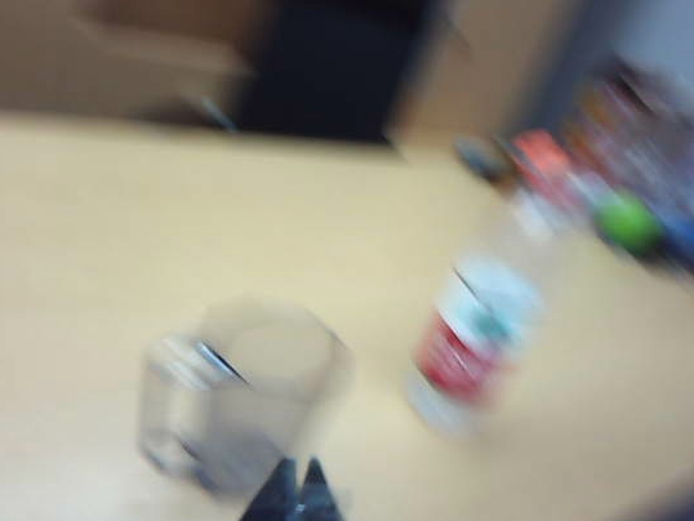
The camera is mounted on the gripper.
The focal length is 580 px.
Point (390, 330) to the bottle at (483, 329), how far (mm)?
151 mm

Depth ordering question: point (534, 254) in front of point (492, 40) relative to the camera?
Yes

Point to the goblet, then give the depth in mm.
Not found

Please determine how far apart point (515, 495) and point (546, 484) are. Answer in mm.
34 mm

